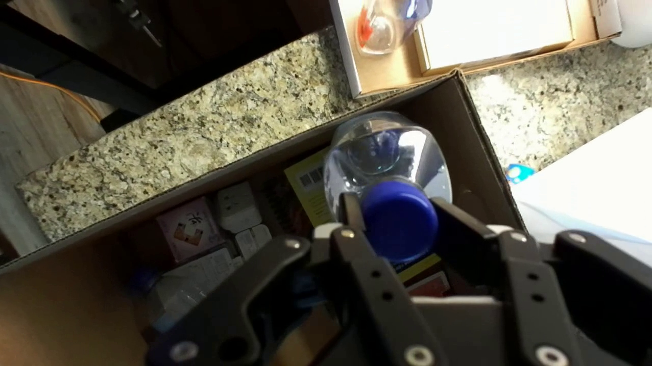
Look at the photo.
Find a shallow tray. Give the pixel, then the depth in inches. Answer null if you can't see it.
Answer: (395,68), 21 inches
